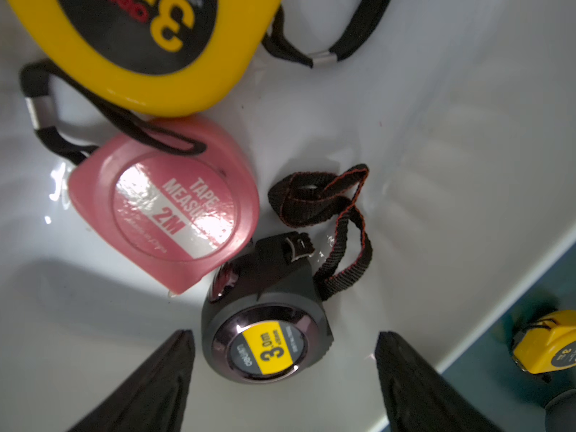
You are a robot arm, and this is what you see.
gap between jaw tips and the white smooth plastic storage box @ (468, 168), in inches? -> 3.7 in
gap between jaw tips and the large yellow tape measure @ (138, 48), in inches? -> 4.0 in
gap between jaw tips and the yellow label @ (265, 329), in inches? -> 0.4 in
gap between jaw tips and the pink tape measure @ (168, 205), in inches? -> 2.6 in
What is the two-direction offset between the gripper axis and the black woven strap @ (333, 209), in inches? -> 0.8 in to the right, 1.5 in up
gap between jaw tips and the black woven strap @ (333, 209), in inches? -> 2.2 in
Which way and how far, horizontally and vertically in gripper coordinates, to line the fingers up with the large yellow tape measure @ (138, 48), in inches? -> 1.5 in to the left, 3.7 in up
